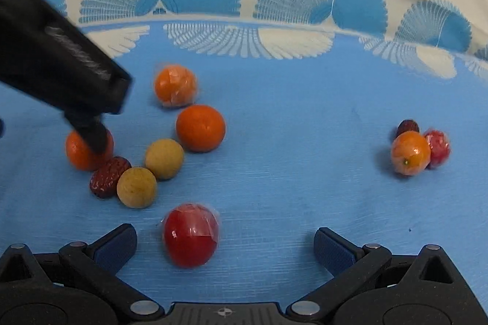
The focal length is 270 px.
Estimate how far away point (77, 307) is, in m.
0.052
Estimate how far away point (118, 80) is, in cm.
11.0
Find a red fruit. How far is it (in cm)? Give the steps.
Pixel: (190, 226)
Edge pixels: (191, 203), (191, 267)
Span in the image = 267 - 203 = 64 px
True span ≈ 3.2 cm
Depth = focal length * true span / span in the image = 270 * 3.2 / 64 = 13.5 cm
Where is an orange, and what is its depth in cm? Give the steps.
Pixel: (200, 128)
Edge pixels: (176, 128), (225, 128)
Span in the image = 225 - 176 = 49 px
True span ≈ 3.6 cm
Depth = focal length * true span / span in the image = 270 * 3.6 / 49 = 19.8 cm
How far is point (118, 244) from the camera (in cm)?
10.9
